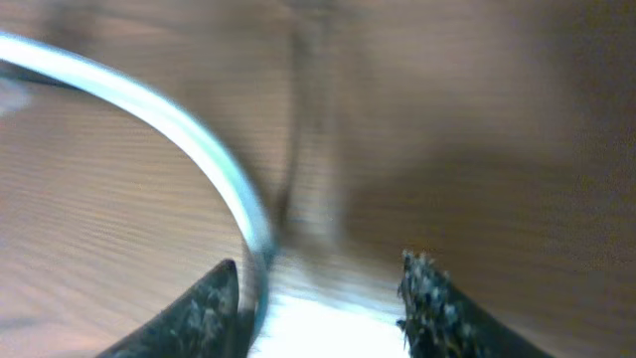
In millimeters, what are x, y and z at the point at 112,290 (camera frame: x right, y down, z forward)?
(-106, 59, 168)

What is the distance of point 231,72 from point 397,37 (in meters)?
0.08

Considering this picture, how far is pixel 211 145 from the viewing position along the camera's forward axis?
0.16 metres

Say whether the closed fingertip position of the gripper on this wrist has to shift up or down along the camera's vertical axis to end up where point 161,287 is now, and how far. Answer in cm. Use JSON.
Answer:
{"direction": "down", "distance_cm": 2.0}

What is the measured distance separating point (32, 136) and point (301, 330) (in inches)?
8.11

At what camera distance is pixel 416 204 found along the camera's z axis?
12.5cm

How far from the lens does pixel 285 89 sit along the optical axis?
0.489 ft

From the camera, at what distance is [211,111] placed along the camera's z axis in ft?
0.53

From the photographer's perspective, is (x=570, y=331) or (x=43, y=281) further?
(x=43, y=281)

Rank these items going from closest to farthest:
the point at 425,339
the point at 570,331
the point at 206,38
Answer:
the point at 425,339, the point at 570,331, the point at 206,38

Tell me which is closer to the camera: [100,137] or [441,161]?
[441,161]

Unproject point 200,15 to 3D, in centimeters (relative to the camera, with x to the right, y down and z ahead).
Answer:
(-6.1, -8.6, 17.0)

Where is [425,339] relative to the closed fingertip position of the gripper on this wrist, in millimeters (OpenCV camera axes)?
(29, 7, -11)

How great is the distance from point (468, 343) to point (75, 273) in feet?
0.66

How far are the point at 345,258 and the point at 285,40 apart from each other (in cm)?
10.3

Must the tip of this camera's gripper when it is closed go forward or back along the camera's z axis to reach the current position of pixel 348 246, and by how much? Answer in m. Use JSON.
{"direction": "forward", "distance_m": 0.037}

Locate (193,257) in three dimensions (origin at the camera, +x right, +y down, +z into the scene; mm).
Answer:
(-59, 38, 155)

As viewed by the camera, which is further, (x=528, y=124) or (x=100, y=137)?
(x=100, y=137)

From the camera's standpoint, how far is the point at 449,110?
12.5cm

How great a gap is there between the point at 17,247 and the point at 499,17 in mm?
282

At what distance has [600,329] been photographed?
10.3cm

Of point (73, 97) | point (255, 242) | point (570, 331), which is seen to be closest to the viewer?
point (570, 331)

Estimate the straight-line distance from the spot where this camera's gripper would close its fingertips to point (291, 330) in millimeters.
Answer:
51

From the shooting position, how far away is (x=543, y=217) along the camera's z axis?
11.2cm

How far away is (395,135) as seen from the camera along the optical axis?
0.13 m

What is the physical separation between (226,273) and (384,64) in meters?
0.10

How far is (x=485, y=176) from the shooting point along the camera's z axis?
0.12m
